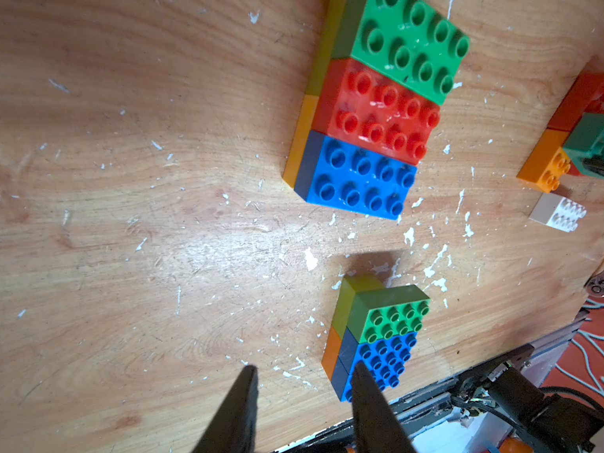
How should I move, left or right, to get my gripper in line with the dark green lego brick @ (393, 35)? right
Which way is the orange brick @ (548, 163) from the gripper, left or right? right
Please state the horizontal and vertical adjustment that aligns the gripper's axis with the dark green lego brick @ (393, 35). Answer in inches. right 1.6 in, then up 4.2 in
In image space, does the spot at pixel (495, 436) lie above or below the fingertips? below
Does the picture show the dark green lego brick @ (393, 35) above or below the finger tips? above
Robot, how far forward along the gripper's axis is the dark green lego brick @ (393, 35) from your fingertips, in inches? approximately 3.2 in
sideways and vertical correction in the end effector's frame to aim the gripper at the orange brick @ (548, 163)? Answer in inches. right 9.0 in, then up 1.1 in
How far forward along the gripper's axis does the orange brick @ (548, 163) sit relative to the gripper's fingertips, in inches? approximately 7.3 in
